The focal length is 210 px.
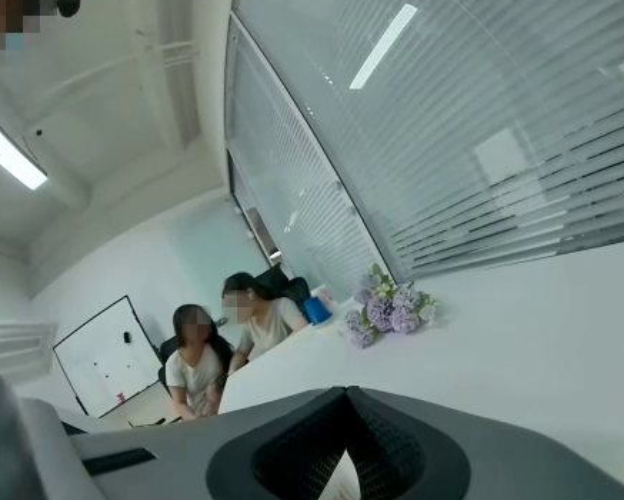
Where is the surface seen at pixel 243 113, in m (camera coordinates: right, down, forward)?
(-0.426, -0.811, 1.210)

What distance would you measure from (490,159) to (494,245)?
163 mm

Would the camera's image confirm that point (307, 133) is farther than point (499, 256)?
Yes

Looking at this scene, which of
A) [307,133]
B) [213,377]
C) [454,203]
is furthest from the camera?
[213,377]

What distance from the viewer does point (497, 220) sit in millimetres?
309

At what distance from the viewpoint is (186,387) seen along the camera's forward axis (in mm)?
1052

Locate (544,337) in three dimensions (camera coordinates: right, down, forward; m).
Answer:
(0.213, 0.077, 0.118)

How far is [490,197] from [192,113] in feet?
10.930

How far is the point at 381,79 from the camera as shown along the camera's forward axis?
40.2cm

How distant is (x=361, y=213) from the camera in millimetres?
669

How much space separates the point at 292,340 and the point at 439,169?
647 millimetres

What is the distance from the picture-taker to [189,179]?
2692 mm

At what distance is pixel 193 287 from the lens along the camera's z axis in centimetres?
233.2

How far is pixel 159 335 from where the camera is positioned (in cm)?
214.3

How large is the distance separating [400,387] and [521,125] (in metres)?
0.416

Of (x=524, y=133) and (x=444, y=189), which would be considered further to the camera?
(x=444, y=189)

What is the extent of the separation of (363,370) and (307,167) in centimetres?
76.0

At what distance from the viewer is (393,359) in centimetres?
26.0

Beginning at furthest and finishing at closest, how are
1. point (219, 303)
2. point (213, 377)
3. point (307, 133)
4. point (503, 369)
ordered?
point (219, 303) > point (213, 377) > point (307, 133) > point (503, 369)

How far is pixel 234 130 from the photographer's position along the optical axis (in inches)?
58.99

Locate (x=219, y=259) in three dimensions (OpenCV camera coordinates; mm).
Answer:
(-1068, 91, 2464)

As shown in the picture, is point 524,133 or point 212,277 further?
point 212,277

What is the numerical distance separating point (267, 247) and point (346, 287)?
66.96 inches
